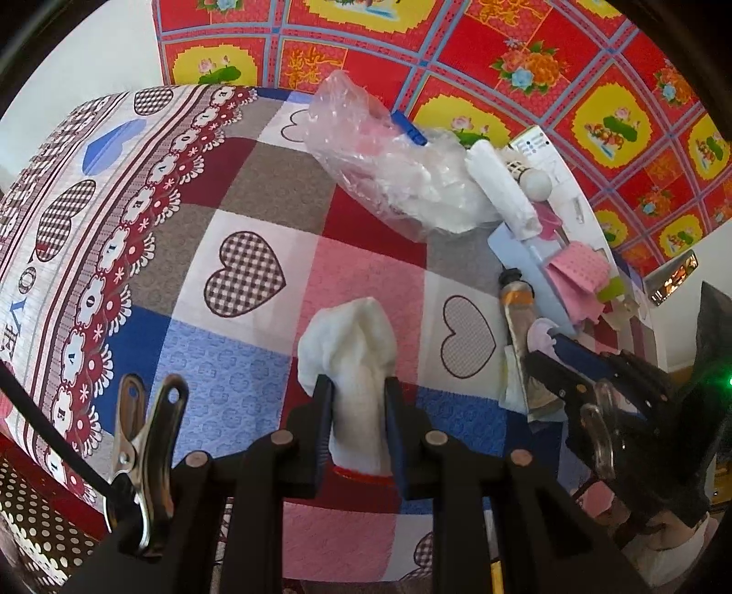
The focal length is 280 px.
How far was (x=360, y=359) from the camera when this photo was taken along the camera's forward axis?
0.11 m

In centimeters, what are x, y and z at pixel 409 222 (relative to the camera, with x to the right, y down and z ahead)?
(3.7, -6.1, 18.0)

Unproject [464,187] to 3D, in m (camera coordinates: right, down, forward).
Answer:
(0.088, -0.100, 0.196)

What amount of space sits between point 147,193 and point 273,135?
0.12 m

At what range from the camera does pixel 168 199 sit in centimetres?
15.8

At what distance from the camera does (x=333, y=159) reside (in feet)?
0.53

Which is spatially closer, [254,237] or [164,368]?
[164,368]

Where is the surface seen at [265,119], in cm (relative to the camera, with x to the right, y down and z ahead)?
(-8.1, -17.7, 20.4)

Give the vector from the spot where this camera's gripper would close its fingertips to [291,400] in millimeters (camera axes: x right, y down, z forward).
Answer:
(-33, 12, 10)

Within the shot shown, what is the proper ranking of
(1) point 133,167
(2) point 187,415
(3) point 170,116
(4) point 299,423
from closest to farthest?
(4) point 299,423 → (2) point 187,415 → (1) point 133,167 → (3) point 170,116

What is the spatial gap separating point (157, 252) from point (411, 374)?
17.7 cm

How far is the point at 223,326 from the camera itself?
143mm

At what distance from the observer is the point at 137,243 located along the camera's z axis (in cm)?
14.3

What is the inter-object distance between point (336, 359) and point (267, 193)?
134mm

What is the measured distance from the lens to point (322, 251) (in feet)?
0.57

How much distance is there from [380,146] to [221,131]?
0.461 feet

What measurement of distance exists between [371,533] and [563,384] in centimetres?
14.4

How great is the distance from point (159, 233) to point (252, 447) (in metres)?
0.15

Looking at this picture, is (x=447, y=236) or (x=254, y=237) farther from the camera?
(x=447, y=236)

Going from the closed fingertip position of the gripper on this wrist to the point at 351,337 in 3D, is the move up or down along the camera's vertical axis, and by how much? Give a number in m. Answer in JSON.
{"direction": "up", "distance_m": 0.025}

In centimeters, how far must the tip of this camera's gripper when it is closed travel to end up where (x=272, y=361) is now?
4.6

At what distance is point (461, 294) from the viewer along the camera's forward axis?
18.9cm

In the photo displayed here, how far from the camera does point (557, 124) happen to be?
0.19 metres

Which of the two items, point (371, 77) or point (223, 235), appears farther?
point (371, 77)

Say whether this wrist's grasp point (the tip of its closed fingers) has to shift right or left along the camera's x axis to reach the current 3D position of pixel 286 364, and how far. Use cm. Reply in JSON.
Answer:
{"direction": "left", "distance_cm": 3.6}

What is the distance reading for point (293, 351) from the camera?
14.9cm

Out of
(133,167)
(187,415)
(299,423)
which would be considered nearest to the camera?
(299,423)
